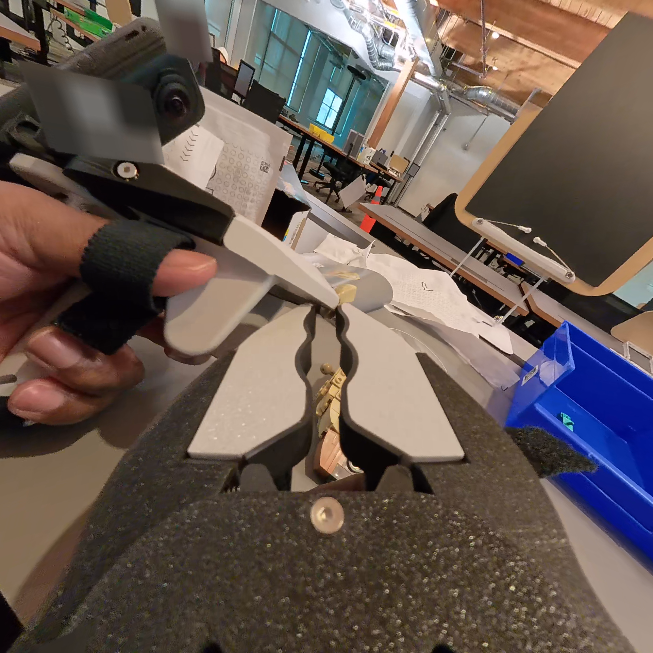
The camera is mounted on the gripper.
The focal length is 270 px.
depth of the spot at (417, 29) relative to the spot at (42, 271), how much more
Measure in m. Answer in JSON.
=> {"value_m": 4.047}
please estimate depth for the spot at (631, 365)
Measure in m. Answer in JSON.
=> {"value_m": 0.434}
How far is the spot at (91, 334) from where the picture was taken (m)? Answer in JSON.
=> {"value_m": 0.106}
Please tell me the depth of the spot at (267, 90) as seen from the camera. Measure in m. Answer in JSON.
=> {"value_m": 2.793}
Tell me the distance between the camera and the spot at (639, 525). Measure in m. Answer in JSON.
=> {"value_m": 0.254}
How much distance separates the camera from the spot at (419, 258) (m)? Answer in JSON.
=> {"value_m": 1.866}
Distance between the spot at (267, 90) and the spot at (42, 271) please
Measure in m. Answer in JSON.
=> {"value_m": 3.630}
